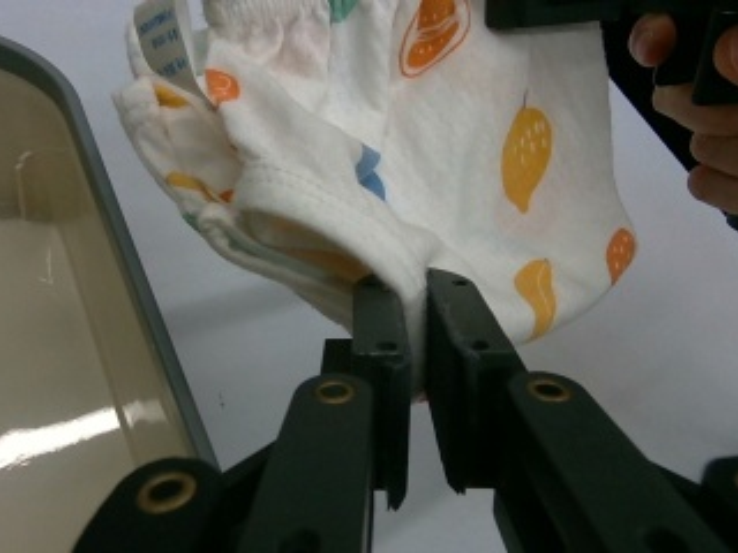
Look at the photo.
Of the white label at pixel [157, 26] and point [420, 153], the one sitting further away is point [420, 153].
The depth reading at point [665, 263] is 46.7 centimetres.
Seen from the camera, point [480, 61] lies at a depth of 15.0 centimetres.
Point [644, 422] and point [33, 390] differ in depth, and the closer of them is point [33, 390].
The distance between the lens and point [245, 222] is 9.4 centimetres.
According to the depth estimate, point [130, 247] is 16.1 centimetres from the camera.
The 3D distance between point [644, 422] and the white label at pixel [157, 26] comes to 37.6 centimetres.
